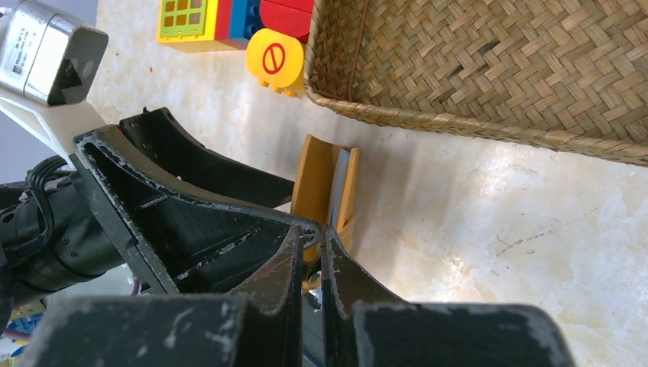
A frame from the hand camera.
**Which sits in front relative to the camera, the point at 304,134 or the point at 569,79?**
point at 569,79

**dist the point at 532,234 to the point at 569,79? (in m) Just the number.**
0.087

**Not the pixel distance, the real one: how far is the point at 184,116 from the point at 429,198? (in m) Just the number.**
0.291

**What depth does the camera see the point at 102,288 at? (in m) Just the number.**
0.502

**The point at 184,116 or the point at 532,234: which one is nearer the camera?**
point at 532,234

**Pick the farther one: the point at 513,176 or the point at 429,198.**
point at 429,198

